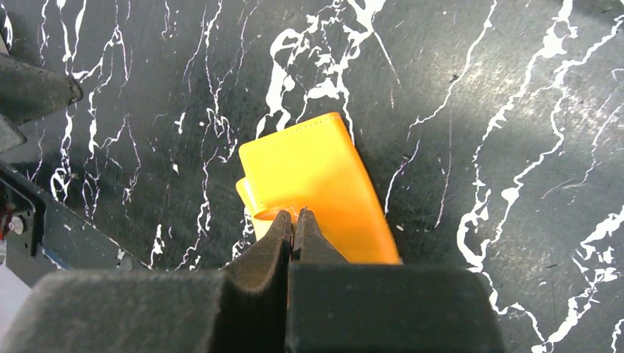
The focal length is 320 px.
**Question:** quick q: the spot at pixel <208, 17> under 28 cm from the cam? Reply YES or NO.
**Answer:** YES.

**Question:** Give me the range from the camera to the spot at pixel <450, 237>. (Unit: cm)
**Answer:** Approximately 17.0 cm.

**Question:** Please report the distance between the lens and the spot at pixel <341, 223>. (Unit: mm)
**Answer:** Approximately 175 mm.

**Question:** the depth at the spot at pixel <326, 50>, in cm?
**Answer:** Approximately 18.2 cm.

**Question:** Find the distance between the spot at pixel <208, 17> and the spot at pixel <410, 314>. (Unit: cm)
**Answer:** Approximately 22.9 cm.

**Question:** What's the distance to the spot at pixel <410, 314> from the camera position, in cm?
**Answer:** Approximately 3.0 cm.

